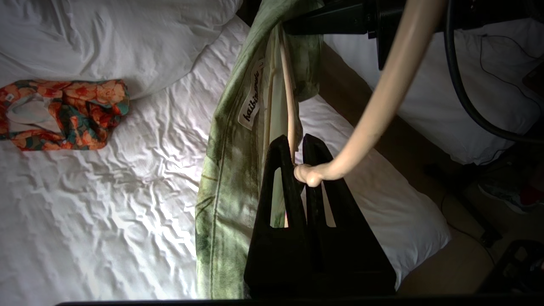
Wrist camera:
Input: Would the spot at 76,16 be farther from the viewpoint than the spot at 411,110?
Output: no
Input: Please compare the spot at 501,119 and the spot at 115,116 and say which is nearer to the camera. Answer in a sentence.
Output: Between the spot at 501,119 and the spot at 115,116, the one more in the foreground is the spot at 115,116.
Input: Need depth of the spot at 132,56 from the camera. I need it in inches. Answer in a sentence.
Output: The estimated depth of the spot at 132,56 from the camera is 36.5 in.
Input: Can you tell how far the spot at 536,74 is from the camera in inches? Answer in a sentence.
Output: The camera is separated from the spot at 536,74 by 40.9 in.
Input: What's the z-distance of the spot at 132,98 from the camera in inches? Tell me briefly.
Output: The depth of the spot at 132,98 is 39.1 in.
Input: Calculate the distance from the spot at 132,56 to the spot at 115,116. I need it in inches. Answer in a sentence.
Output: The Euclidean distance from the spot at 132,56 to the spot at 115,116 measures 8.4 in.
